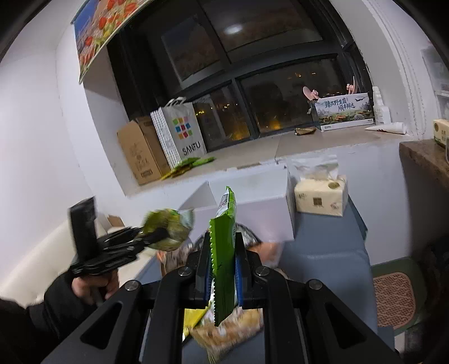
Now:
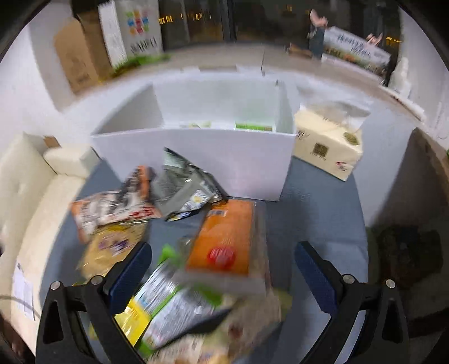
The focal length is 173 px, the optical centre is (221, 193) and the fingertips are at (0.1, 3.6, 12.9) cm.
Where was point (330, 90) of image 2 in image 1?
[318, 158]
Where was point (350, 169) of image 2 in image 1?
[340, 206]
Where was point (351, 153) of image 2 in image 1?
[336, 194]
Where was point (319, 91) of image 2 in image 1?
[306, 165]
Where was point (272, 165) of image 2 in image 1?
[280, 216]
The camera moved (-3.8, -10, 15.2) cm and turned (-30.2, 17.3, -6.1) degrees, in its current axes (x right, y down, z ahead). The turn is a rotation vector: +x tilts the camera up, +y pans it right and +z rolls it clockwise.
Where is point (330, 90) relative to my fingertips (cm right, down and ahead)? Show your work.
In image 1: (318, 158)
Lens distortion: too large to triangulate
Depth ≈ 18.3 cm
Right of the camera ≈ 16.2 cm
Down from the camera ≈ -15.3 cm
Offset = (right, down, depth) − fingertips = (16.2, -15.3, 18.3) − (0.1, 3.6, 12.9) = (16.1, -18.9, 5.4) cm
Between the fingers? no
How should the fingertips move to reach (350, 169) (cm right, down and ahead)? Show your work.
In image 1: (340, 206)
Lens distortion: noticeable, but triangulation still works here
Without the rotation = (340, 206) rotated by (30.2, -17.3, 6.1) degrees = (283, 124)
Parallax in x = 283 − 350 = -67 px
Pixels from centre = 283 − 221 = 62 px
Depth = (focal length × move right − pixels from centre × move ahead) / parallax = (173 × (-3.8) − 62 × 15.2) / (-67) = (-657.4 − 942.4) / (-67) = -1599.8 / (-67) = 23.9 cm
Right of the camera ≈ 22.6 cm
Down from the camera ≈ -4.2 cm
Offset = (right, down, depth) − fingertips = (22.6, -4.2, 23.9) − (0.1, 3.6, 12.9) = (22.5, -7.8, 11.0) cm
Between the fingers? no
